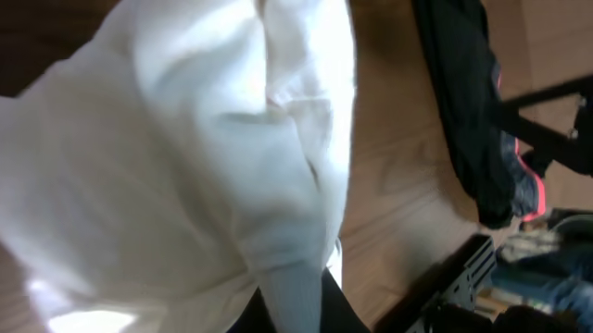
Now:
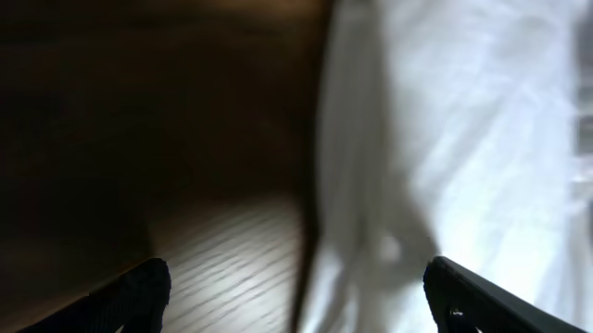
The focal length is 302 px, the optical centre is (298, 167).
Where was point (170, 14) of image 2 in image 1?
out of view
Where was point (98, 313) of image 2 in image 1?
on the gripper
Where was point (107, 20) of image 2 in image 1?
out of view
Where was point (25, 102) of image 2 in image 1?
out of view
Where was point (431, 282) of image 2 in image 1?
on the gripper
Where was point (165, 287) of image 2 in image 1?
on the gripper
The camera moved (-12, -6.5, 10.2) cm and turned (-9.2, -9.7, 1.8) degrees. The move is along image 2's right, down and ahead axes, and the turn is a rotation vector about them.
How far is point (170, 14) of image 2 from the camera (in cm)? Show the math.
Match in image 1: out of view, so can't triangulate
Depth by eye ≈ 9.4 cm
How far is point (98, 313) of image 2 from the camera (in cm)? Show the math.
Match in image 1: it moves with the camera, so can't triangulate
Depth by eye ≈ 6.3 cm
